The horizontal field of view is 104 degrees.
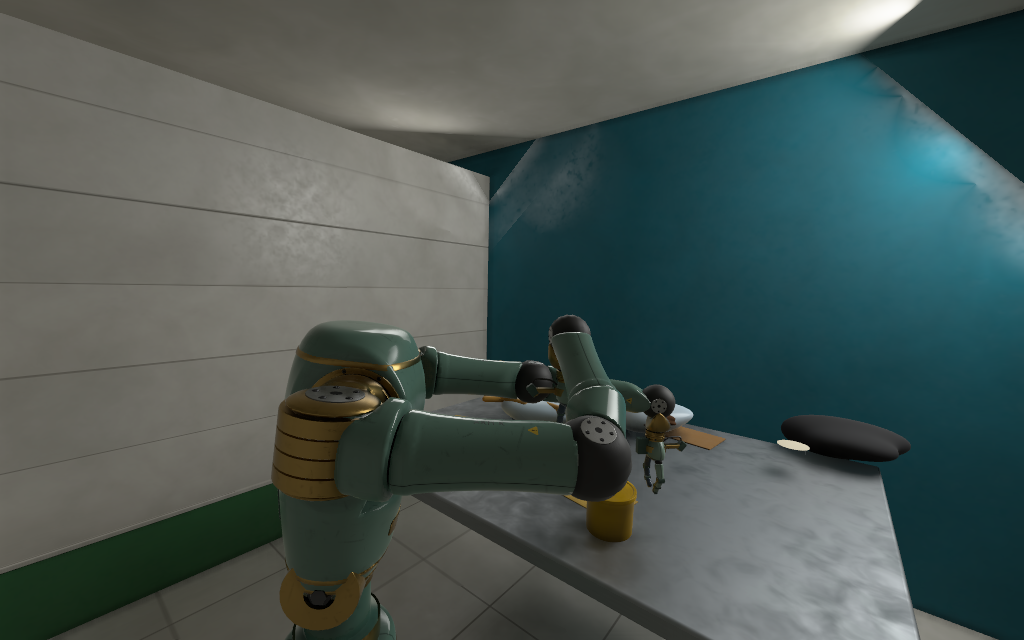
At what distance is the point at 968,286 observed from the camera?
143.1 cm

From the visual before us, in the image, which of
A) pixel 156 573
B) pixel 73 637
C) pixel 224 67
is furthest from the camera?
pixel 224 67

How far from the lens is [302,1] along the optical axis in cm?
136.4

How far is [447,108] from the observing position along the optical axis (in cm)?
216.5

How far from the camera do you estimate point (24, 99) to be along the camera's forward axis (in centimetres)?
123.0

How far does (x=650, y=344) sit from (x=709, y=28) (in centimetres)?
139.8

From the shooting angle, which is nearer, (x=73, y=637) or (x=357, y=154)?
(x=73, y=637)

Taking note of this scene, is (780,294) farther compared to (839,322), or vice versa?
(780,294)

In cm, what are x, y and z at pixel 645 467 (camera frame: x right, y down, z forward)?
(27.7, 30.6, 82.5)

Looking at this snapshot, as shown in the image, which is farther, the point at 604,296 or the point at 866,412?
the point at 604,296

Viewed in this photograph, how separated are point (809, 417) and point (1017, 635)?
1.170m

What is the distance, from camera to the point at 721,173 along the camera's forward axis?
1.913 meters

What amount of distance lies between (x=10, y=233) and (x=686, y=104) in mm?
2668

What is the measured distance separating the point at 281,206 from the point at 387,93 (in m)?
0.781

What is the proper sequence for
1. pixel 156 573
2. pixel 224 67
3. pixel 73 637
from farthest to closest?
pixel 224 67
pixel 156 573
pixel 73 637

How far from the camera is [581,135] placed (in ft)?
7.784

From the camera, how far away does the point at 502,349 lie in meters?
2.853

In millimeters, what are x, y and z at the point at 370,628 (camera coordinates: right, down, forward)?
(-207, 450, 581)

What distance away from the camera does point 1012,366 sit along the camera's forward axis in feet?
4.517

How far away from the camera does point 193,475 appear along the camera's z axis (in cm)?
162.8

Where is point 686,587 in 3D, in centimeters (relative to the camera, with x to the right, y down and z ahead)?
(29.7, 45.5, 67.7)

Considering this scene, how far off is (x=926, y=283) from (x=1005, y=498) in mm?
792

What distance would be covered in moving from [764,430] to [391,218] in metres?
2.192
